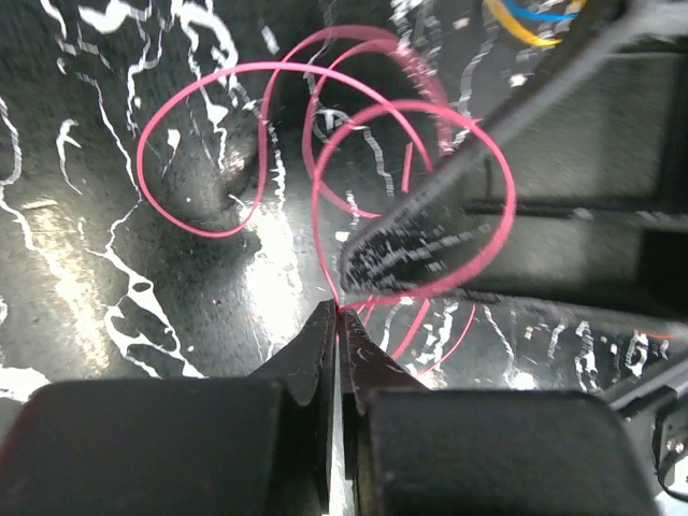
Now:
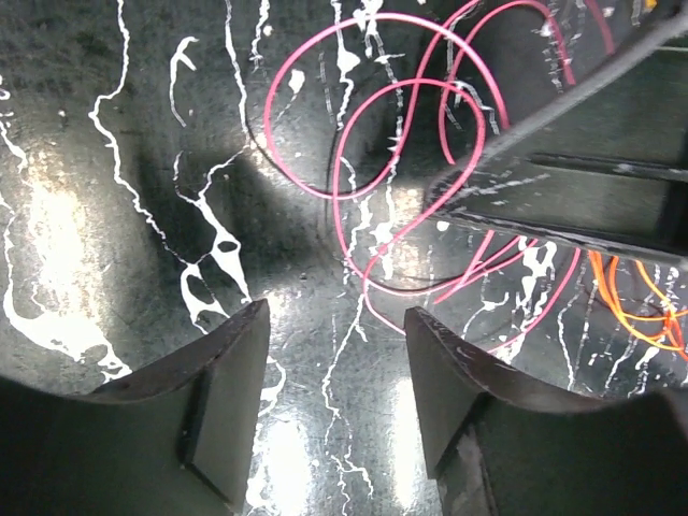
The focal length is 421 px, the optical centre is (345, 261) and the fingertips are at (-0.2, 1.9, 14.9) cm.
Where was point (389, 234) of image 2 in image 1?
[292, 253]
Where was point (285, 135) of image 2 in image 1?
[174, 186]
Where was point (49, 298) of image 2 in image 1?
out of view
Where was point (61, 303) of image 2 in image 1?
[0, 357]
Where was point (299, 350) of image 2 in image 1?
[229, 365]
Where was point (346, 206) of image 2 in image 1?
[244, 236]
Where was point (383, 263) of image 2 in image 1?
[291, 279]
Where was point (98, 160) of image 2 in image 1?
[9, 234]
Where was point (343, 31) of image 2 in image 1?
[207, 89]
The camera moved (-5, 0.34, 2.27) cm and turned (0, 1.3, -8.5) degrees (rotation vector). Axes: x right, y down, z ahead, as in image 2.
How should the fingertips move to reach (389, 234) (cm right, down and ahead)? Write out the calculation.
In image 1: (292, 253)
Lens distortion: small
Without the rotation = (292, 253) rotated by (0, -1.3, 8.5) degrees = (284, 244)
Parallax in x = 284 - 389 = -105 px
Pixels from centre = 284 - 345 = -61 px
Depth = (focal length * move right - pixels from centre * move ahead) / parallax = (421 * (-5) - (-61) * 2.27) / (-105) = (-2105 - (-138.47)) / (-105) = -1966.53 / (-105) = 18.7 cm
Right of the camera = (x - centre x) * depth / focal length = (389 - 345) * 18.7 / 421 = 2.0 cm
Down from the camera = (y - centre y) * depth / focal length = (234 - 261) * 18.7 / 421 = -1.2 cm
From the fingertips = (right, down, depth) - fingertips = (2.0, -1.2, 18.7) - (-0.2, 1.9, 14.9) = (2.2, -3.1, 3.8) cm
Would closing now pinch that exact spot? no
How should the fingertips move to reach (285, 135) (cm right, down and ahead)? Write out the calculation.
In image 1: (174, 186)
Lens distortion: small
Without the rotation = (174, 186) rotated by (0, -1.3, 8.5) degrees = (176, 160)
Parallax in x = 176 - 285 = -109 px
Pixels from centre = 176 - 345 = -169 px
Depth = (focal length * move right - pixels from centre * move ahead) / parallax = (421 * (-5) - (-169) * 2.27) / (-109) = (-2105 - (-383.63)) / (-109) = -1721.37 / (-109) = 15.8 cm
Right of the camera = (x - centre x) * depth / focal length = (285 - 345) * 15.8 / 421 = -2.3 cm
Down from the camera = (y - centre y) * depth / focal length = (135 - 261) * 15.8 / 421 = -4.7 cm
From the fingertips = (right, down, depth) - fingertips = (-2.3, -4.7, 15.8) - (-0.2, 1.9, 14.9) = (-2.1, -6.6, 0.9) cm
Would closing now pinch that exact spot? no
